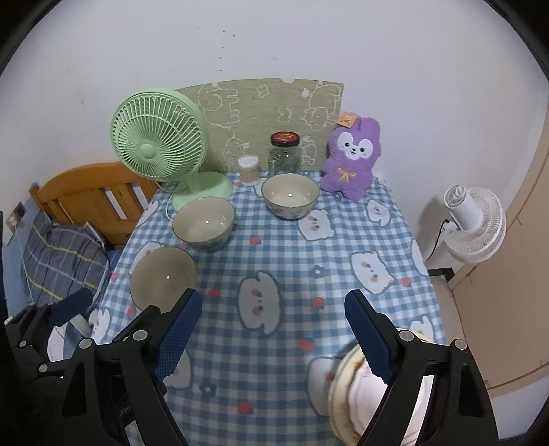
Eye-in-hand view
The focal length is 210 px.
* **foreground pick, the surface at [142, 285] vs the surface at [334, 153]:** The surface at [142, 285].
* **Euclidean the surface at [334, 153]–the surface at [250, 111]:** 24.1cm.
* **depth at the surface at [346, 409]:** 19.6cm.
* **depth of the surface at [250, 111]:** 47.6cm.
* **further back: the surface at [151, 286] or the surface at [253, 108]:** The surface at [253, 108].
